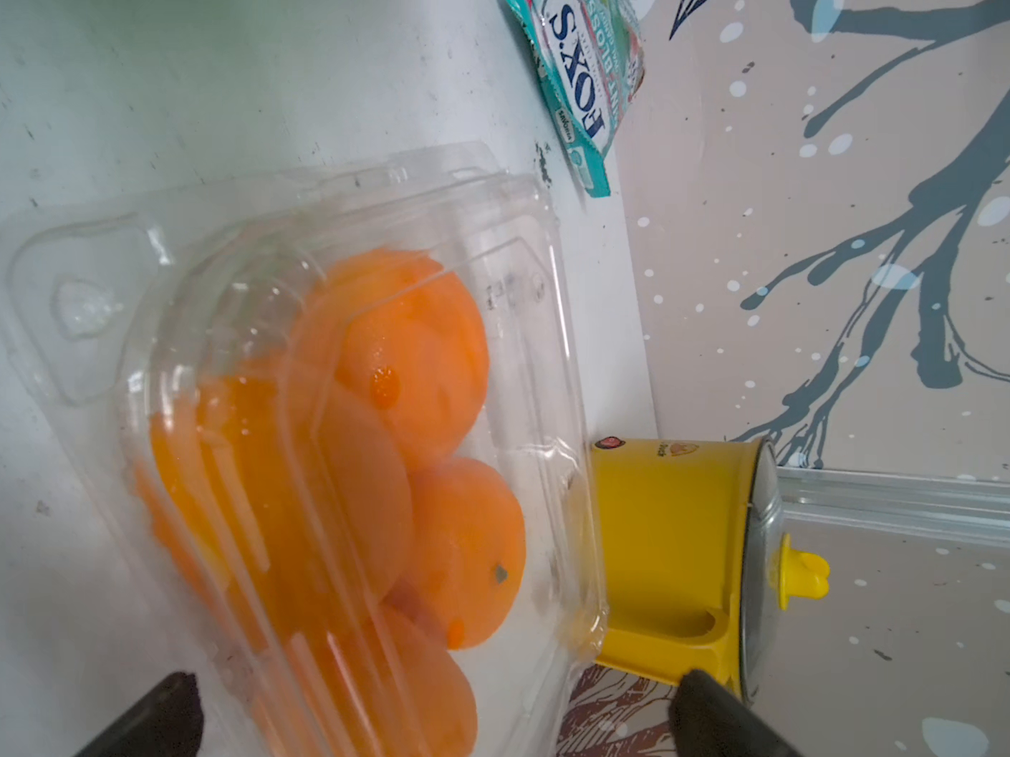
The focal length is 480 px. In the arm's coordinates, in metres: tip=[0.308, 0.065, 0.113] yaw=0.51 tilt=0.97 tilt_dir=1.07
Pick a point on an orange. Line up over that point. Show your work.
Orange: at (463, 577)
Where the gripper would land: (200, 582)
Offset right in the picture ≈ 0.067 m
Offset up in the picture ≈ -0.003 m
Picture right, in the arm's axes = (cos(yaw), sin(yaw)) = (cos(0.51), sin(0.51)) = (0.873, 0.488)
Picture up, in the arm's axes = (-sin(yaw), cos(yaw)) = (-0.488, 0.873)
Move = offset right · picture right + offset up · picture up = 0.067 · (0.873, 0.488) + (-0.003) · (-0.488, 0.873) = (0.060, 0.030) m
New position = tip + move = (0.308, 0.065) + (0.060, 0.030) = (0.368, 0.095) m
Distance to move = √(0.060² + 0.030²) = 0.067 m
Already lined up (within 0.02 m)? 0.067 ≥ 0.02, so no
